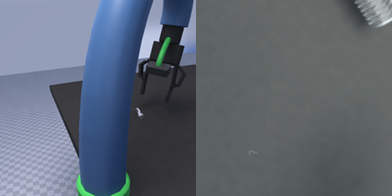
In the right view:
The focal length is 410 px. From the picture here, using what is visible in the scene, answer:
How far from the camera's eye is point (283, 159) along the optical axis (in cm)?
14.6

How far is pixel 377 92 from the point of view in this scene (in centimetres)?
14.9

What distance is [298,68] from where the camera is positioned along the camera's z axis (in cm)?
13.8

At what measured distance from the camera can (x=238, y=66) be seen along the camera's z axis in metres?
0.133
